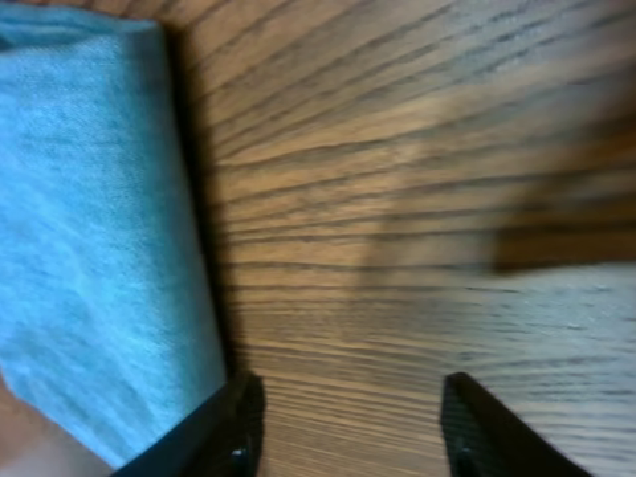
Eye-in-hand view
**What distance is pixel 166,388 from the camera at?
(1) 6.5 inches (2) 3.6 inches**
1

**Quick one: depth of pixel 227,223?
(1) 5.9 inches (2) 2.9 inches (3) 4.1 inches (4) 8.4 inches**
1

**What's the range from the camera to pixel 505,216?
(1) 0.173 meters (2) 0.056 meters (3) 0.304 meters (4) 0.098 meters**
4

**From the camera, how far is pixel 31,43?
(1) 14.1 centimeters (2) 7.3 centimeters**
1

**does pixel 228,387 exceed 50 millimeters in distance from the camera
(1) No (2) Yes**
2

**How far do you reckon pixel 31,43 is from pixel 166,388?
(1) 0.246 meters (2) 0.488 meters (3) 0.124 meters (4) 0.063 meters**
3

